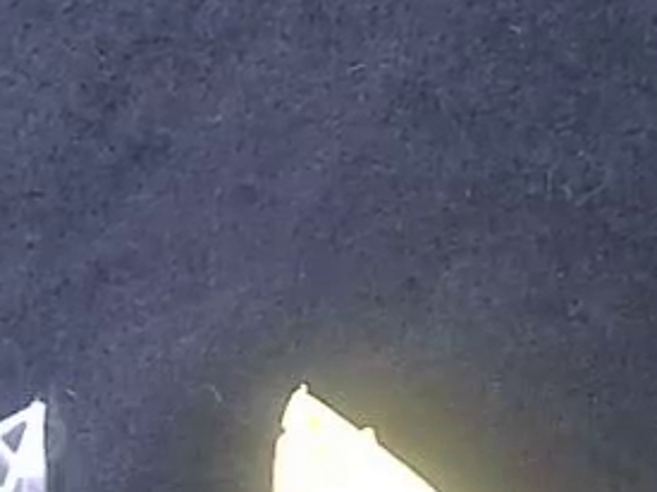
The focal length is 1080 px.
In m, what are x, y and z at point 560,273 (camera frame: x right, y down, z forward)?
(0.035, 0.004, 0.173)

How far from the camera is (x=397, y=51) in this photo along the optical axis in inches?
6.66

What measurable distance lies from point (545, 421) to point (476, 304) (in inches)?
0.81

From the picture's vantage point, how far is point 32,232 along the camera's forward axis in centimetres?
15.5

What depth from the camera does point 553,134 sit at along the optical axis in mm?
174

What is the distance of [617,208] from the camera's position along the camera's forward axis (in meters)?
0.176

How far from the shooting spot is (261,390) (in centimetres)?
16.1

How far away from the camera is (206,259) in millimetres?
161

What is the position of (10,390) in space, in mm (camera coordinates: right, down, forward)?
(-46, 21, 153)

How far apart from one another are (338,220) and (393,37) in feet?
0.096

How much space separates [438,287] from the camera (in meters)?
0.168

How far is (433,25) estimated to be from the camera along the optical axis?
0.560 feet

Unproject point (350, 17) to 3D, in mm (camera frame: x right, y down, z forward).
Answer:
(3, -34, 168)

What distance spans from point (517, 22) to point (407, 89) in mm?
20

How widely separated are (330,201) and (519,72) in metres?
0.035

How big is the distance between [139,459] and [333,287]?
0.127 feet

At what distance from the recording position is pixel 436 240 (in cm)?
16.9

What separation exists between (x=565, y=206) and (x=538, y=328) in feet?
0.063
